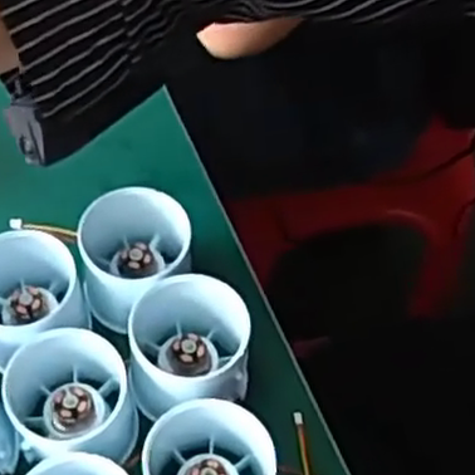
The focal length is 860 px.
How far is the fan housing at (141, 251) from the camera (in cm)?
40.6
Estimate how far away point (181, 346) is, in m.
0.361
